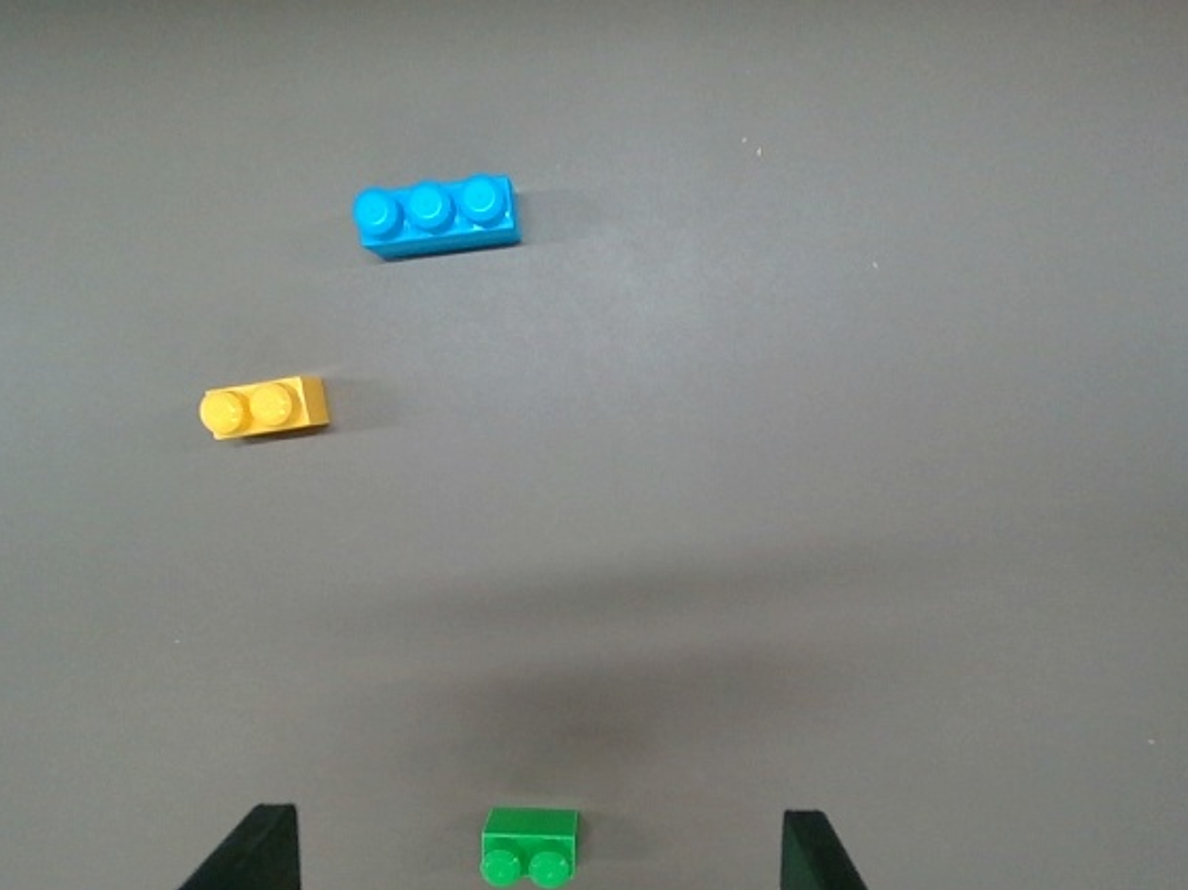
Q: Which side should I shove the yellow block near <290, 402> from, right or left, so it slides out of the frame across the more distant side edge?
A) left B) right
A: A
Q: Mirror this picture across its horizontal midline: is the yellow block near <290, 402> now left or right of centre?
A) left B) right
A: A
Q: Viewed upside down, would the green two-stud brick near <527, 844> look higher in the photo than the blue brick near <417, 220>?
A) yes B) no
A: A
